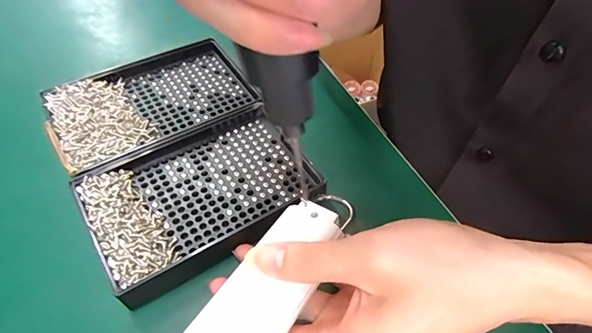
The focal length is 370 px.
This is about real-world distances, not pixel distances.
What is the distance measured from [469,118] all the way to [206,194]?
7.20 inches

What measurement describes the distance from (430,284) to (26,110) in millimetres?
442

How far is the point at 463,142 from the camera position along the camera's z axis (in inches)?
10.27

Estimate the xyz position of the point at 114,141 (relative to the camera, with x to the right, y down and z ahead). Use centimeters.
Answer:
(-11.9, -1.6, 26.4)

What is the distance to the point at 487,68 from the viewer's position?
0.734ft

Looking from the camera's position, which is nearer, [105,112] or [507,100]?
[507,100]

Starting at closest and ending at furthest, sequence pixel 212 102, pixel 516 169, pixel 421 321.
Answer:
pixel 421 321 → pixel 516 169 → pixel 212 102

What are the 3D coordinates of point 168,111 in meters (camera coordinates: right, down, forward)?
(-0.093, -0.040, 0.292)

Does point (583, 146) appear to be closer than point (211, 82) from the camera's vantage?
Yes

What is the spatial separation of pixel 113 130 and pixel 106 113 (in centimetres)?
1.8

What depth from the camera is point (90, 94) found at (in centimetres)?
29.0

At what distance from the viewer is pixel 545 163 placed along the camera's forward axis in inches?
8.79

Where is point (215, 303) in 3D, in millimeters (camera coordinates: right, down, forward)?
(-40, 68, 187)

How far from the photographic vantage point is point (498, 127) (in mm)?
236

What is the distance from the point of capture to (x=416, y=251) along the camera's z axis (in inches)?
5.95

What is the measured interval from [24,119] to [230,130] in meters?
0.264

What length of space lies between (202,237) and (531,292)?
0.579ft

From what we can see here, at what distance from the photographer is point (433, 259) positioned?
149mm

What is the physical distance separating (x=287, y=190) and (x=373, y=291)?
0.107 metres

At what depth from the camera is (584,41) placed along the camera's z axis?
0.174 m

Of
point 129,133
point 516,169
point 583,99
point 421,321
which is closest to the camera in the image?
point 421,321

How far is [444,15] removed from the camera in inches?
8.93

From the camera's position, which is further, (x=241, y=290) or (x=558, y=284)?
(x=241, y=290)
